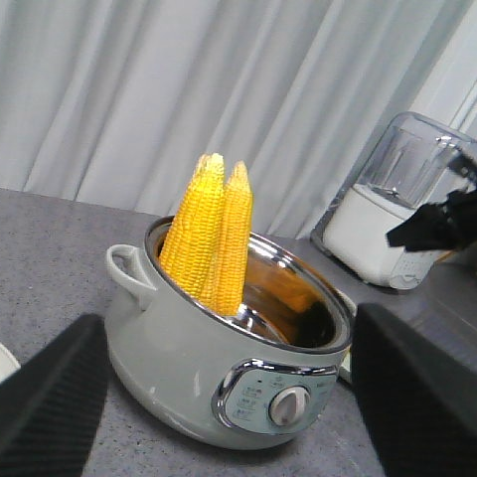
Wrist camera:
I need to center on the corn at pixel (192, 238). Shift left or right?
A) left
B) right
A)
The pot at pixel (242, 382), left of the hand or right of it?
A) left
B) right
B)
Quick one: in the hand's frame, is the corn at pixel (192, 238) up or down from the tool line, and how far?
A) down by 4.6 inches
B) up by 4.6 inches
A)
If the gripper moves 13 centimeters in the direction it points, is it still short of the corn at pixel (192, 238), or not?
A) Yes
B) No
A)
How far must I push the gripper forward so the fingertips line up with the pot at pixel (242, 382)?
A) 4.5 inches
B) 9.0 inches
B)
